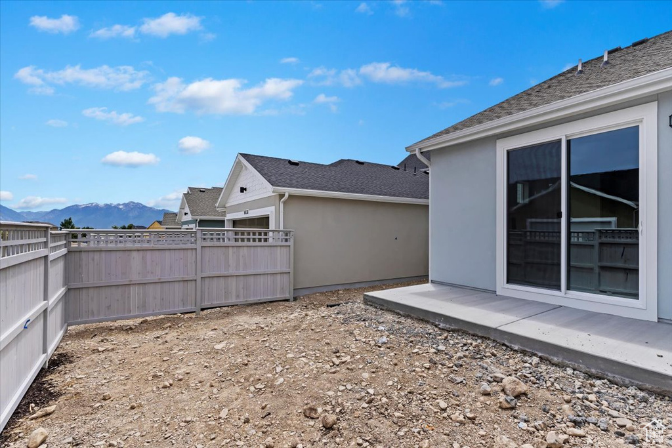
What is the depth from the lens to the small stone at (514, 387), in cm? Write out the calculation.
Edges: (502, 387), (527, 387)
Physical size across the view: about 20.7 cm
Size in the image = 527 - 502 = 25 px
Focal length: about 300 px
Depth = focal length * physical size / size in the image = 300 * 20.7 / 25 = 248.4 cm
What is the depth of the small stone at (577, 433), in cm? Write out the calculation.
Edges: (566, 431), (585, 434)
Physical size across the view: about 13.5 cm
Size in the image = sqrt((585 - 566)^2 + (434 - 431)^2) = 19 px
Depth = focal length * physical size / size in the image = 300 * 13.5 / 19 = 213.2 cm
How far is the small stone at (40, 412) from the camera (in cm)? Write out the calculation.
Edges: (29, 417), (55, 409)
Physical size across the view: about 24.8 cm
Size in the image = sqrt((55 - 29)^2 + (417 - 409)^2) = 27 px
Depth = focal length * physical size / size in the image = 300 * 24.8 / 27 = 275.6 cm
